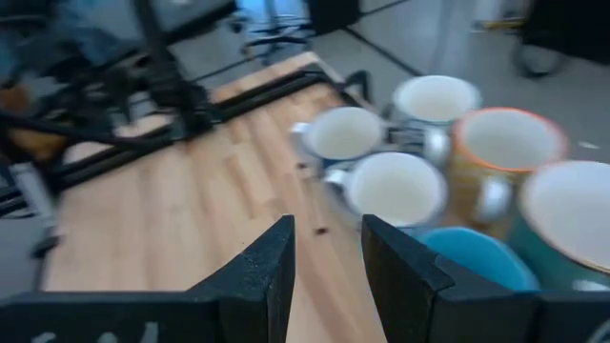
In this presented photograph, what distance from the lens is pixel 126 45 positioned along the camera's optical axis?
1.481 feet

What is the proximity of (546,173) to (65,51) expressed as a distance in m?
0.539

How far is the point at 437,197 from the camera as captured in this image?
9.91 inches

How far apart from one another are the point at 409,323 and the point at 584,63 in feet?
9.021

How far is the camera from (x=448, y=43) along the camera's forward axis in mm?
2472

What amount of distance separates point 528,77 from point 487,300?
253.5 cm

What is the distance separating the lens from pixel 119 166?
0.779 metres

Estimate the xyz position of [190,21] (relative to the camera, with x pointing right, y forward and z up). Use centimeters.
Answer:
(-37.0, 102.2, 50.7)

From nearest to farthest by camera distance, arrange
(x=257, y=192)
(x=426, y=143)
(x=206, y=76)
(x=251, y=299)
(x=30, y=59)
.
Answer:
(x=251, y=299) → (x=426, y=143) → (x=30, y=59) → (x=257, y=192) → (x=206, y=76)

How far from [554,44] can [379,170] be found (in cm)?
274.7

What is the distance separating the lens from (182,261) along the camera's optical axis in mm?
556

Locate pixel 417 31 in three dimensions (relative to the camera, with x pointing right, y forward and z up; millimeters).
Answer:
(1027, 2687, 1242)

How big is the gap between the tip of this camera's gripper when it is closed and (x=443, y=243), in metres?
0.170

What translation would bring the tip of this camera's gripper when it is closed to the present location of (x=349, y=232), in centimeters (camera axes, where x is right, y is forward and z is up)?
(7.2, 42.2, -8.3)

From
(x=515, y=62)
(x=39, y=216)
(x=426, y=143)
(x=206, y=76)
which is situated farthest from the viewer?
(x=206, y=76)

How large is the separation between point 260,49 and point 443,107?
2925 mm

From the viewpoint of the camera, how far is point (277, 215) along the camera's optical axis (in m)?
0.583

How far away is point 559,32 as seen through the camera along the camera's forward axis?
2.135 meters

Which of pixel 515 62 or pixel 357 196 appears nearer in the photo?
pixel 357 196

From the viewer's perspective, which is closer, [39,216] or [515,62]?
[39,216]

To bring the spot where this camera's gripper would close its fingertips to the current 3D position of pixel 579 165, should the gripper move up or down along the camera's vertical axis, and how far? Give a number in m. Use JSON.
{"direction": "up", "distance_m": 0.025}

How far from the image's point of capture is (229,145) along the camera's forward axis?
0.749 meters

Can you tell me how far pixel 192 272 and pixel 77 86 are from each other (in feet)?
1.108

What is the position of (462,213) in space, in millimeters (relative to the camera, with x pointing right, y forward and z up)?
(173, 327, -43)

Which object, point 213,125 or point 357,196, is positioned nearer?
point 357,196

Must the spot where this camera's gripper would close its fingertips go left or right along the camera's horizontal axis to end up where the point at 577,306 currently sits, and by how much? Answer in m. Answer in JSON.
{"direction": "right", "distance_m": 0.021}

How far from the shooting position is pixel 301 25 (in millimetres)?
3083
